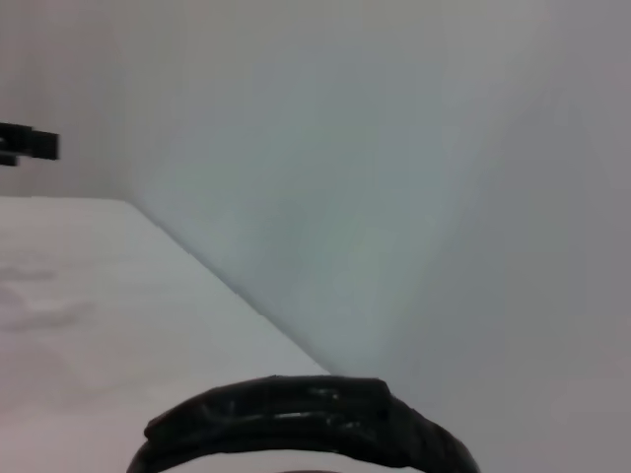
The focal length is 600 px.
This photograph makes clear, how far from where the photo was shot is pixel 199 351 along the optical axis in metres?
0.482

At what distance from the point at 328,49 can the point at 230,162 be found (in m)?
0.159

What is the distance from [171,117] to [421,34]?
0.325m

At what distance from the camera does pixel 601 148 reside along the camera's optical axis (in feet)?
1.206

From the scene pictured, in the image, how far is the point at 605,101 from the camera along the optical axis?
365 mm

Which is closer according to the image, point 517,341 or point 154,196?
point 517,341

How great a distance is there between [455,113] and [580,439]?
234 mm

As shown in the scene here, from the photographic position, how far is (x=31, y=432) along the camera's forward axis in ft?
1.169

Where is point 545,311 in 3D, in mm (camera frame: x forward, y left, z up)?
(397, -147, -49)

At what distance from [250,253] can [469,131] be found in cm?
25.7

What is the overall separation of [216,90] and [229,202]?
11.5 centimetres

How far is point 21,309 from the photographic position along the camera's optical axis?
464 mm

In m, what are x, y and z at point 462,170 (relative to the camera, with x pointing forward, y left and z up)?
(0.431, -0.101, 0.048)

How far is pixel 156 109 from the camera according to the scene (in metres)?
0.682

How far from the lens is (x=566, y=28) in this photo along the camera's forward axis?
37.8 centimetres

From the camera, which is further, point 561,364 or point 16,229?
point 16,229

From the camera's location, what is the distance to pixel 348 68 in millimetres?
495

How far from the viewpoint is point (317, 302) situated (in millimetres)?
533

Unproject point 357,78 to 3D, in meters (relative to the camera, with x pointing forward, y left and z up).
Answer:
(0.490, -0.029, 0.131)

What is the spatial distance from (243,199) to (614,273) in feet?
1.137
